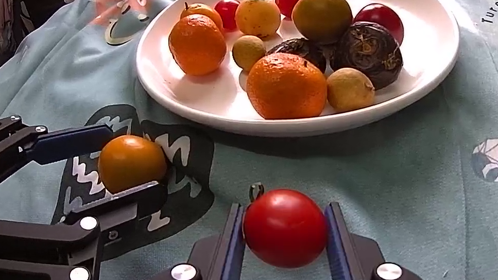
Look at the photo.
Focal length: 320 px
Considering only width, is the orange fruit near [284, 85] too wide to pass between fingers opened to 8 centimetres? no
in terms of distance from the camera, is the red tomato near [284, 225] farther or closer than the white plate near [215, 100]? closer
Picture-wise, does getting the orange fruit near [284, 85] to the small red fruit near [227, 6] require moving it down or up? up
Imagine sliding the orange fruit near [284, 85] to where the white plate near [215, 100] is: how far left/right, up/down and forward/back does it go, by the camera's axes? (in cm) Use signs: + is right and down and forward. (-4.7, 0.1, 5.6)
